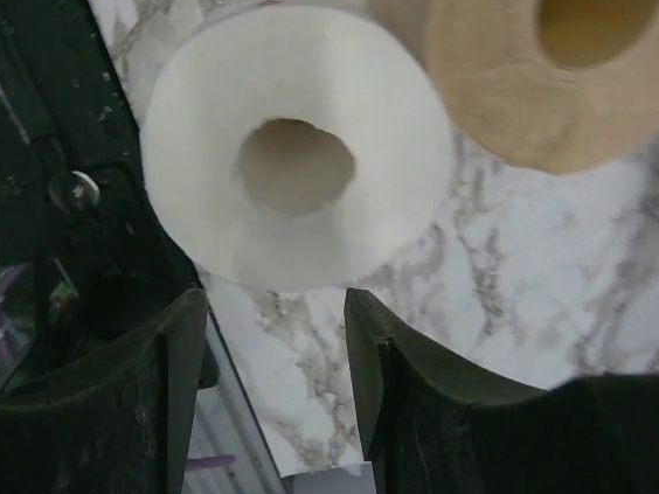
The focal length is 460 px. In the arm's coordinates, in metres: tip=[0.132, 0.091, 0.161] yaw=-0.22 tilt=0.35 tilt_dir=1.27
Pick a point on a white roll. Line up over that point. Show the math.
White roll: at (292, 167)
Spot straight below the gripper: (274, 244)
Offset right in the image ≈ 0.007 m
Offset up in the image ≈ 0.028 m
Image right, in the arm's axes = (cos(yaw), sin(yaw)) = (cos(-0.22), sin(-0.22)) = (0.976, -0.218)
Image up, in the arm's axes = (-sin(yaw), cos(yaw)) = (0.218, 0.976)
Move = offset right × image right + offset up × image up = 0.007 × (0.976, -0.218) + 0.028 × (0.218, 0.976) = (0.013, 0.026) m
Goal = tip + move = (0.132, 0.091) + (0.013, 0.026) = (0.145, 0.117) m
Distance to move = √(0.013² + 0.026²) = 0.029 m
Lined up before the move (within 0.02 m)? 0.029 ≥ 0.02, so no
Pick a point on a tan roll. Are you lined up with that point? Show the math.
Tan roll: at (528, 50)
Spot straight below the gripper: (274, 244)
Offset right in the image ≈ 0.084 m
Offset up in the image ≈ 0.070 m
Image right, in the arm's axes = (cos(yaw), sin(yaw)) = (cos(-0.22), sin(-0.22)) = (0.976, -0.218)
Image up, in the arm's axes = (-sin(yaw), cos(yaw)) = (0.218, 0.976)
Move = offset right × image right + offset up × image up = 0.084 × (0.976, -0.218) + 0.070 × (0.218, 0.976) = (0.097, 0.050) m
Goal = tip + move = (0.132, 0.091) + (0.097, 0.050) = (0.229, 0.141) m
Distance to move = √(0.097² + 0.050²) = 0.109 m
Lined up (within 0.02 m)? 0.109 ≥ 0.02, so no
